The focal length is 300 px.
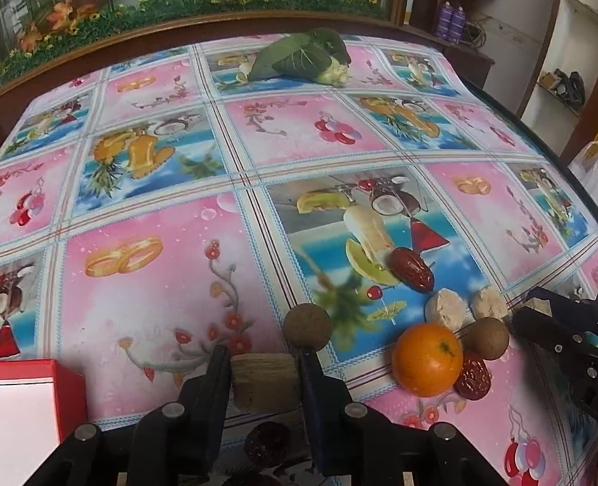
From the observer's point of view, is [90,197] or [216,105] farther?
[216,105]

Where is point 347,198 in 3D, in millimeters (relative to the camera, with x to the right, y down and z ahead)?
(34, -31, 203)

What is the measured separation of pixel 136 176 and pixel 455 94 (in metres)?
0.50

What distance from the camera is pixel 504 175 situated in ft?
0.88

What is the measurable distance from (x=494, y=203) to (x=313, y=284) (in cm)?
19.6

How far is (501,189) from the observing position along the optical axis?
24.8 cm

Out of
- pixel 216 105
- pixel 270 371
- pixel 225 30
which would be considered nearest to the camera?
pixel 270 371

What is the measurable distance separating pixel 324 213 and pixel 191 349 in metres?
0.12

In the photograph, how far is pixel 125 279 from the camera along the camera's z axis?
0.15m

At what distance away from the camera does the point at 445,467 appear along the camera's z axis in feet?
0.16

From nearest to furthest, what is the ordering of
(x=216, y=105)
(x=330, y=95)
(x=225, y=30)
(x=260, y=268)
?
1. (x=260, y=268)
2. (x=216, y=105)
3. (x=330, y=95)
4. (x=225, y=30)

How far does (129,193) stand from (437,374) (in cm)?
22.0

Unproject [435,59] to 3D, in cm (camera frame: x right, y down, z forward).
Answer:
(27.2, -36.1, 45.5)

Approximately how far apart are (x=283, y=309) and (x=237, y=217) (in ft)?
0.22

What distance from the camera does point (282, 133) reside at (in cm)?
25.0

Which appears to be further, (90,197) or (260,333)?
(90,197)

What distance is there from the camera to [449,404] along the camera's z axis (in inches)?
4.81

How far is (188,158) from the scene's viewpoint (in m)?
0.22

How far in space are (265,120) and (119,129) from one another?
0.15m

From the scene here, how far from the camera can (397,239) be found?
0.608 ft

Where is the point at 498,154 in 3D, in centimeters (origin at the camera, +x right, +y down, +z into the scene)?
(24.8, -11.4, 29.7)

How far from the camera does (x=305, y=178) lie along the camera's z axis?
0.696ft

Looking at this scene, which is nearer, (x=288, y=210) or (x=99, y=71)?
(x=288, y=210)
